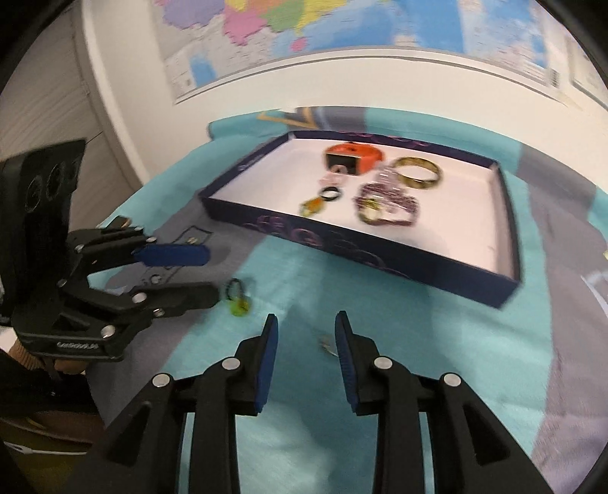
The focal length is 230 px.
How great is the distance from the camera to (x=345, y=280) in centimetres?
16.0

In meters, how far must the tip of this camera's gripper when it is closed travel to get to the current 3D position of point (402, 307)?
0.06

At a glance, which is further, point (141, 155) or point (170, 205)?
point (141, 155)

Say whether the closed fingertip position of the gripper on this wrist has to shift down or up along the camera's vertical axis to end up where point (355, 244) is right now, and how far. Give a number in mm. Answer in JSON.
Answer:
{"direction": "up", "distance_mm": 48}

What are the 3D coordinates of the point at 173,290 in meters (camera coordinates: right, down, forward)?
(-0.075, 0.016, 0.116)

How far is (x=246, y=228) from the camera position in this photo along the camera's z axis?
8.63 inches

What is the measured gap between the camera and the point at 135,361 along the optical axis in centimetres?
14.0

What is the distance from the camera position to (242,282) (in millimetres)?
177

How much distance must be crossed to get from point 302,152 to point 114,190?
51.52 inches

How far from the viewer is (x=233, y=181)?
26.0 cm

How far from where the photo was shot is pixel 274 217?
0.589 ft

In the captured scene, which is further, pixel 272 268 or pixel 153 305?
pixel 272 268

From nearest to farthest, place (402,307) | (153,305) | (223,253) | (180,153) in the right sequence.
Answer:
(153,305) → (402,307) → (223,253) → (180,153)

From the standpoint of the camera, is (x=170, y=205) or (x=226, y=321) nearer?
(x=226, y=321)

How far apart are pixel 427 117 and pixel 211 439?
1.314 ft

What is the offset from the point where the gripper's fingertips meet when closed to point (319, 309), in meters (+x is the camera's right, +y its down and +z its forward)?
(0.008, -0.006, 0.020)

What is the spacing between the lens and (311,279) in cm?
16.6

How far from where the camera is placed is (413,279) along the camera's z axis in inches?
5.71

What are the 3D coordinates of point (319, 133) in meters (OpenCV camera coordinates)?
(0.019, -0.183, 0.294)

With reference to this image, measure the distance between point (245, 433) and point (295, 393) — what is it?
0.128 ft

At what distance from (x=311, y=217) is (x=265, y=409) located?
16.0 centimetres

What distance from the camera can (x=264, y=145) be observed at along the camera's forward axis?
289mm

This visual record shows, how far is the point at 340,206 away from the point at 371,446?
192 mm

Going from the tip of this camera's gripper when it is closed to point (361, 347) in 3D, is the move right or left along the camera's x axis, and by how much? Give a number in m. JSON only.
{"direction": "right", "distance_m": 0.022}

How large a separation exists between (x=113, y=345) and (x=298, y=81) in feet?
1.52

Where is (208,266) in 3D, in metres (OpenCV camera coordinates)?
(-0.087, 0.004, 0.196)

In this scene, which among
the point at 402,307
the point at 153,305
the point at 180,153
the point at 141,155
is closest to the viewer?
the point at 153,305
